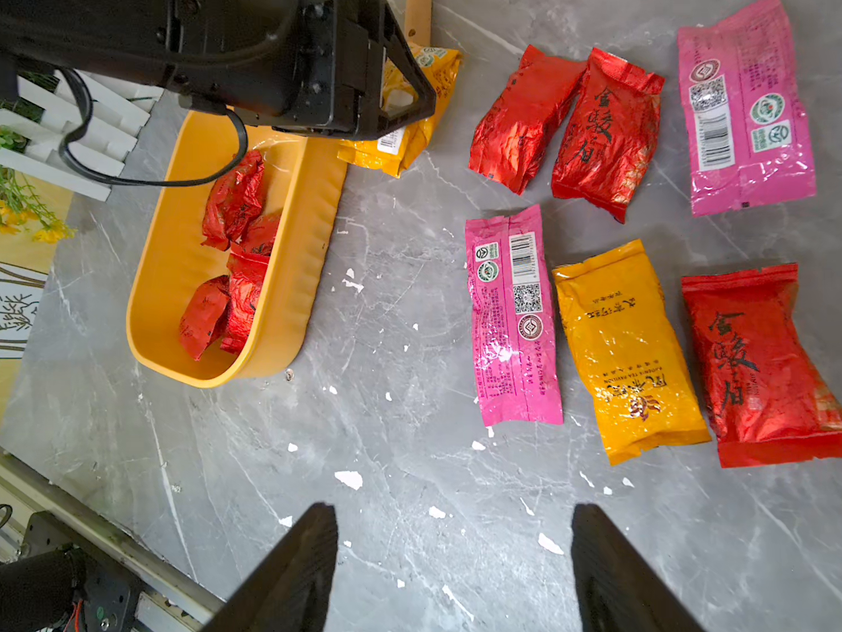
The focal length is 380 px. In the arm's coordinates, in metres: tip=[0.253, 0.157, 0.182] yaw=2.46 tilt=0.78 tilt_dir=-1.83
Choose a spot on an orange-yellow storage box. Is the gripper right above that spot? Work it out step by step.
Orange-yellow storage box: pixel (296, 245)
Going straight down, the gripper lands at: (550, 450)
Gap right in the image ≈ -0.184 m
Gap up in the image ≈ 0.142 m
Image right, in the arm's axes = (cos(yaw), sin(yaw)) = (cos(2.46), sin(2.46)) = (-0.777, 0.630)
Image up, in the arm's axes = (-sin(yaw), cos(yaw)) = (-0.630, -0.777)
Move = gap right × image right + gap up × image up = -0.184 × (-0.777, 0.630) + 0.142 × (-0.630, -0.777) = (0.054, -0.226) m
New position = tip + move = (0.253, 0.157) + (0.054, -0.226) = (0.307, -0.069) m
Length of the move = √(0.054² + (-0.226)²) = 0.232 m
Lined up (within 0.02 m)? 0.232 ≥ 0.02, so no
